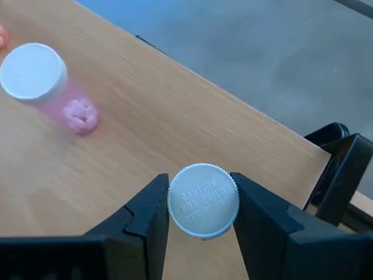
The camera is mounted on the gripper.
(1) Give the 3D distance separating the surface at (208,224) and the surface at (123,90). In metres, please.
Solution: They're about 0.11 metres apart.
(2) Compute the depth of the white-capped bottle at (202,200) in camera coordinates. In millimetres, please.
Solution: Depth: 92 millimetres.
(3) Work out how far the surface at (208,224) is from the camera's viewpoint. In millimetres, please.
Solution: About 89 millimetres.
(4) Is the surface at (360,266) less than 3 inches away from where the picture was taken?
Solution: yes
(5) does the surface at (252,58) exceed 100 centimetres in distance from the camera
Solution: yes
